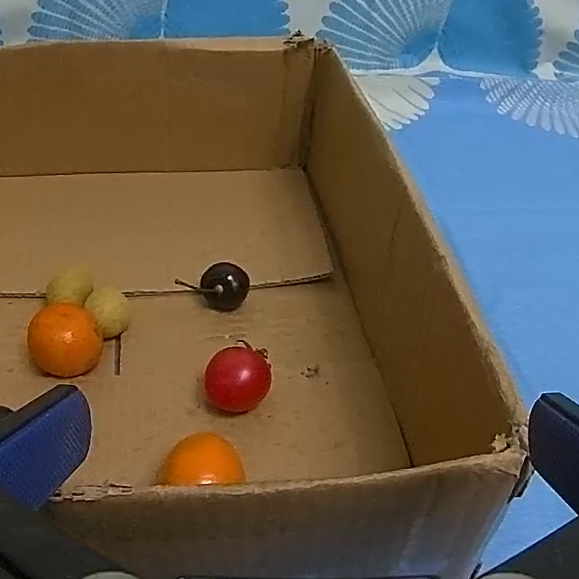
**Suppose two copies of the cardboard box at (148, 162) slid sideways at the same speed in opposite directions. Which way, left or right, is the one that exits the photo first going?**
Left

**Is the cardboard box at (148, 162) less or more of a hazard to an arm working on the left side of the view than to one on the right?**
More

